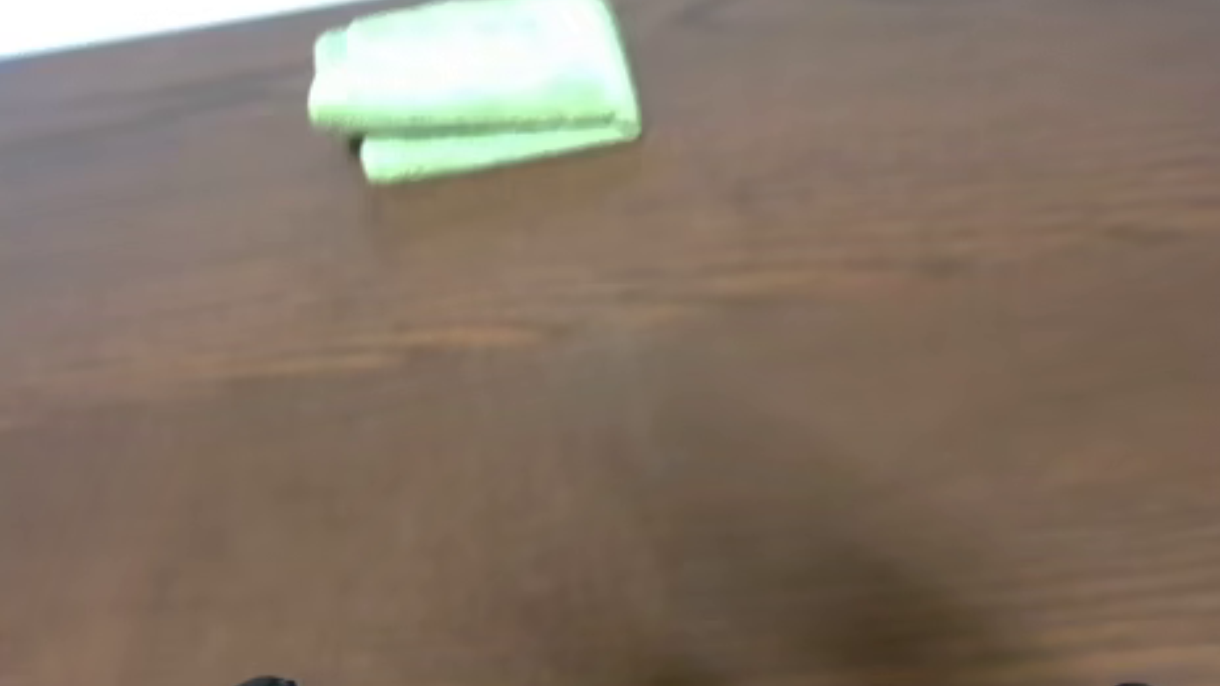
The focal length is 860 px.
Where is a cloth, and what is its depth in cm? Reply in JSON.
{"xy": [477, 82], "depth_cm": 42.3}
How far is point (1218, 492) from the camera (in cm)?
27.9
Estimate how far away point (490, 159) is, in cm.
43.0
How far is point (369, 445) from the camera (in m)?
0.328
